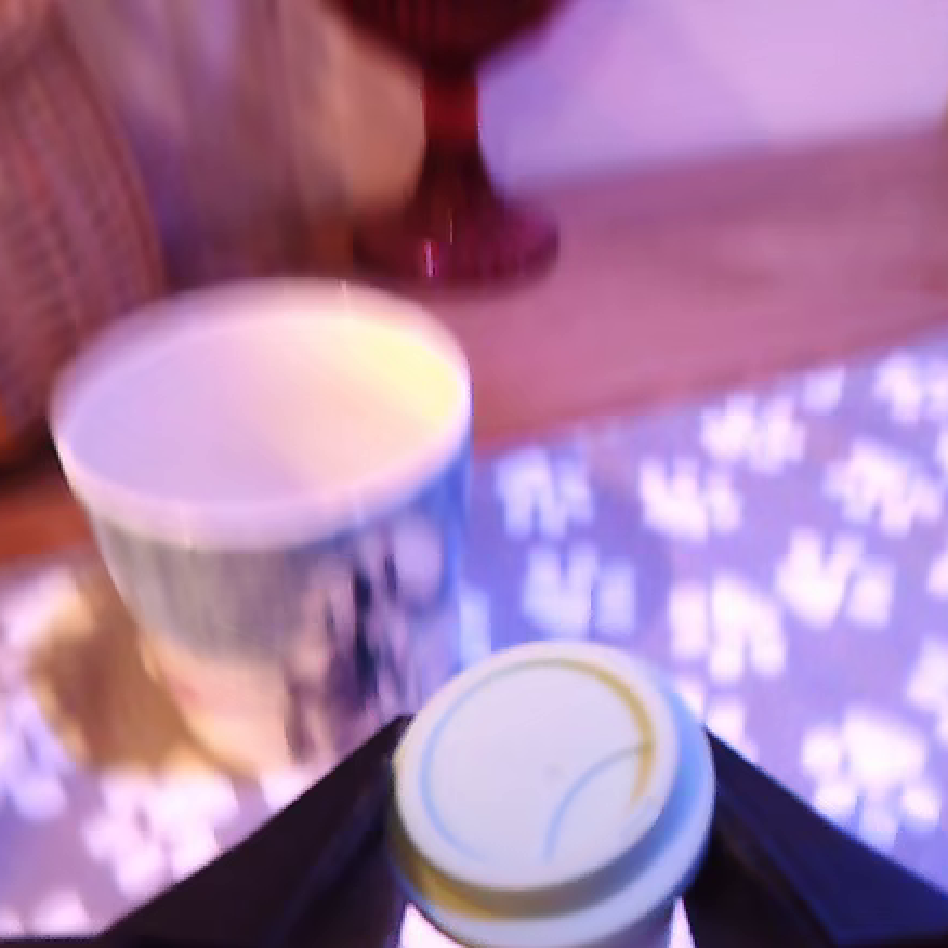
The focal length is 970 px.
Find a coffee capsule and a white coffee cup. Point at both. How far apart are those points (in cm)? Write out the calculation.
Coffee capsule: pixel (548, 806), depth ≈ 9.8 cm
White coffee cup: pixel (265, 490), depth ≈ 24.8 cm
Offset across the image ≈ 7.4 cm
Depth offset = 24.8 - 9.8 = 15.0 cm
Straight-line distance = sqrt(offset across the image^2 + depth offset^2) = sqrt(7.4^2 + 15.0^2) = 16.7 cm
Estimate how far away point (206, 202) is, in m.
0.442
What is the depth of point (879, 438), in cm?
32.3
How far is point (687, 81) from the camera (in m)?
0.490
